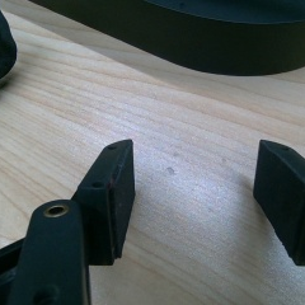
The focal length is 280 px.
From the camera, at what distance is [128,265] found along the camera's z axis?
0.097 m

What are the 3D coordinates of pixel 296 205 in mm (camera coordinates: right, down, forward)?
(37, 13, 68)

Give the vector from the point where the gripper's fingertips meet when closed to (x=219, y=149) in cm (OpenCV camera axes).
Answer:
(1.2, -0.8, 0.6)

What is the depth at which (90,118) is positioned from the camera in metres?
0.129

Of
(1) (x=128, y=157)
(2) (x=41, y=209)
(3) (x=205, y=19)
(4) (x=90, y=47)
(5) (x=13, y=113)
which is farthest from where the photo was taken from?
(4) (x=90, y=47)

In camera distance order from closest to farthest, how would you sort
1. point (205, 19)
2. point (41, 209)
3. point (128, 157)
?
point (41, 209), point (128, 157), point (205, 19)

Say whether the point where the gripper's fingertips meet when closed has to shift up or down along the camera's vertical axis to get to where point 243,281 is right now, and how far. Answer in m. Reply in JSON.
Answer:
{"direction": "down", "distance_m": 0.037}

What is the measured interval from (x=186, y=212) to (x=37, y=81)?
0.327ft

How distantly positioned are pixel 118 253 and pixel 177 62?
0.102 m

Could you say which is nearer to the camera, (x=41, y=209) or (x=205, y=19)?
(x=41, y=209)

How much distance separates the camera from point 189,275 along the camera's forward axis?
0.093 meters

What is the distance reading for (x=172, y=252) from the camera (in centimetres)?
9.8

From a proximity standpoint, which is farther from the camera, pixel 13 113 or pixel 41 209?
pixel 13 113

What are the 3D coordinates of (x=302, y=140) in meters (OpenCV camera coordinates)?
(0.066, -0.005, 0.117)

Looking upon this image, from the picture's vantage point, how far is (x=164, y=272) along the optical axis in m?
0.094

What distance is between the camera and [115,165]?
7.8 centimetres

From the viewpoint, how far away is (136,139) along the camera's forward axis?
0.122 m

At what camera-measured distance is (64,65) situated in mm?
148

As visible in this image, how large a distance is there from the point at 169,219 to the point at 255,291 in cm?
3.8

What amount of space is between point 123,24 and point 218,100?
0.063m

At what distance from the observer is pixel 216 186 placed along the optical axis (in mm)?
109

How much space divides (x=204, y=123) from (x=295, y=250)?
0.224 ft

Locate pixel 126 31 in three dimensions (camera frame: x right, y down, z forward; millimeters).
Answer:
(-13, -64, 146)

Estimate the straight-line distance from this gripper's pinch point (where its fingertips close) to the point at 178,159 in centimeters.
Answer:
0.8

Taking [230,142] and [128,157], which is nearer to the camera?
[128,157]

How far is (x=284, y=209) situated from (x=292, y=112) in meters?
0.067

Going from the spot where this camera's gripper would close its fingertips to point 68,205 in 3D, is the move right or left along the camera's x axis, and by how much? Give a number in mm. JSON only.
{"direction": "left", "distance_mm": 36}
